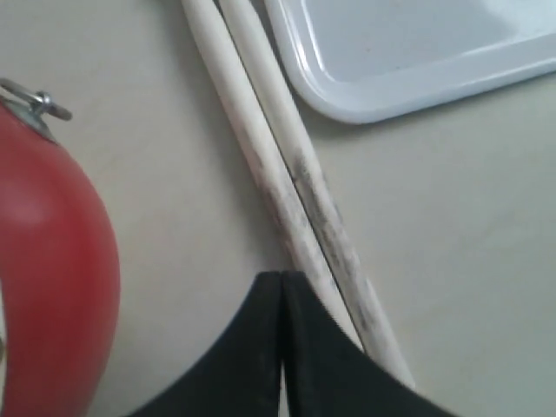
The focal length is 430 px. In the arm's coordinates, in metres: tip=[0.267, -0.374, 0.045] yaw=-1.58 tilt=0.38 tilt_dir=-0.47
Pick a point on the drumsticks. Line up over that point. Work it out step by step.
Drumsticks: pixel (265, 169)
Going straight down, the gripper lands at: (256, 262)
Gap right in the image ~ 0.003 m
Gap up in the image ~ 0.039 m
Image right, in the arm's axes = (cos(yaw), sin(yaw)) = (cos(-1.58), sin(-1.58)) = (-0.009, -1.000)
Image up, in the arm's axes = (-sin(yaw), cos(yaw)) = (1.000, -0.009)
Move = gap right * image right + gap up * image up = 0.003 * (-0.009, -1.000) + 0.039 * (1.000, -0.009) = (0.039, -0.003) m
Target = tip + move = (0.267, -0.374) + (0.039, -0.003) = (0.306, -0.377) m
Length of the move = sqrt(0.039**2 + (-0.003)**2) = 0.039 m
Lined up already (within 0.02 m)? 0.039 >= 0.02, so no
